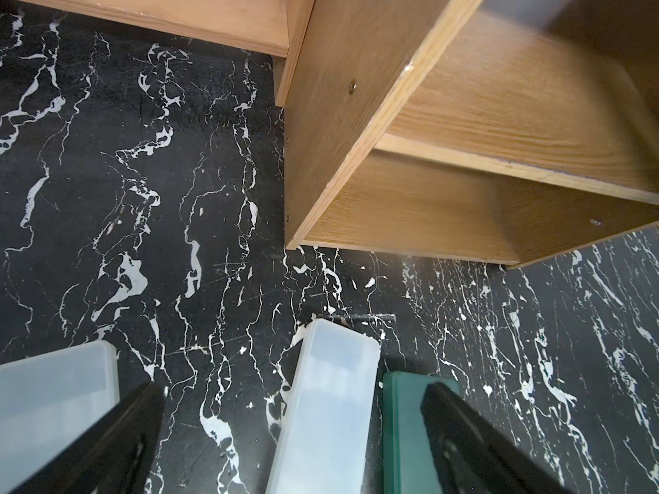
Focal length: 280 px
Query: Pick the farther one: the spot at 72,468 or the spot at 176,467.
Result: spot at 176,467
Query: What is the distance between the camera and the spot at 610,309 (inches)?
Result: 18.1
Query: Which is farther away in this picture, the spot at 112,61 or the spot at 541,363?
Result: spot at 541,363
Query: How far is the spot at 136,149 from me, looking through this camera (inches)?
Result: 10.5
